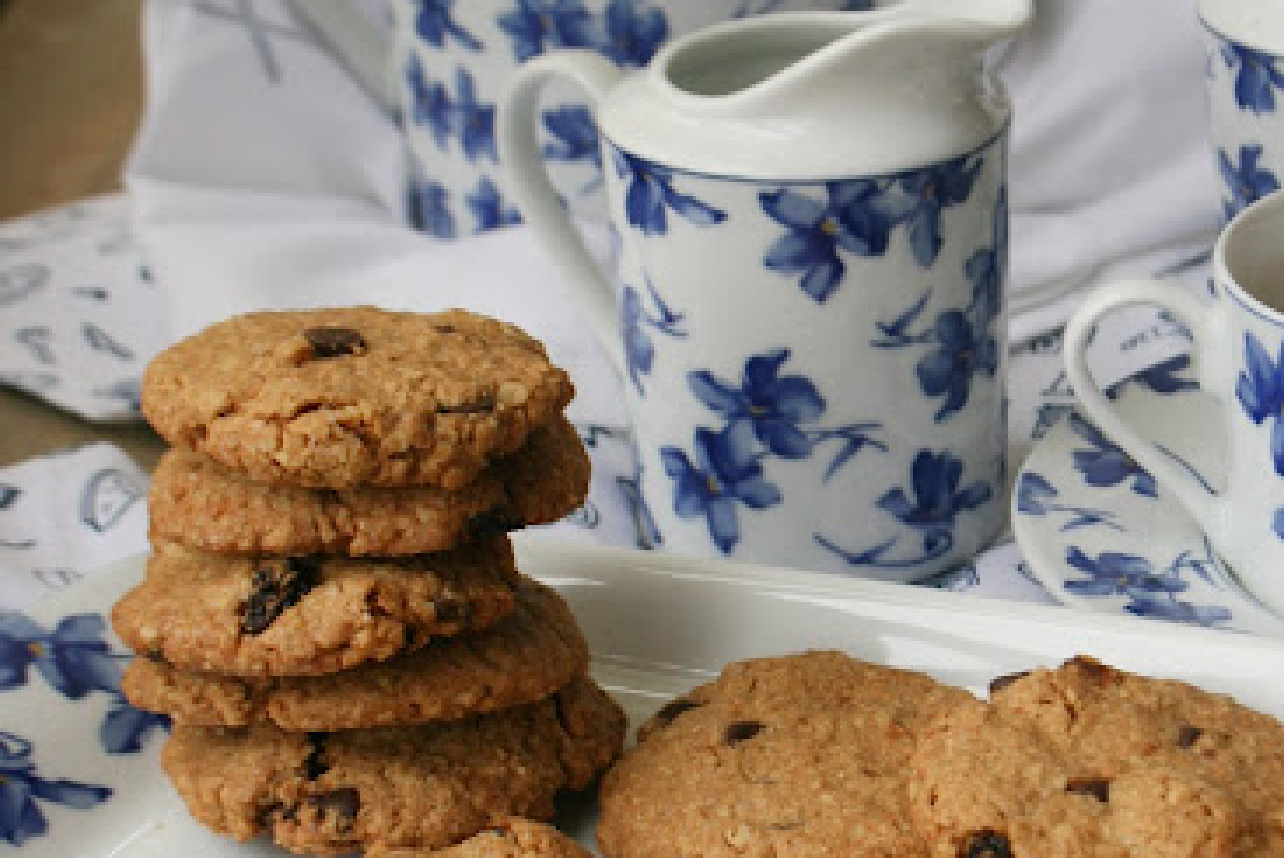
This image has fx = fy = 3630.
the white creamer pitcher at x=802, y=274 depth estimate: 603 millimeters.
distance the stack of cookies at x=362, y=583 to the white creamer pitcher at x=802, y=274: 108 millimeters.
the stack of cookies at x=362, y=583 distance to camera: 533 millimeters.
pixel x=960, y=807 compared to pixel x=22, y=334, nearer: Pixel x=960, y=807.
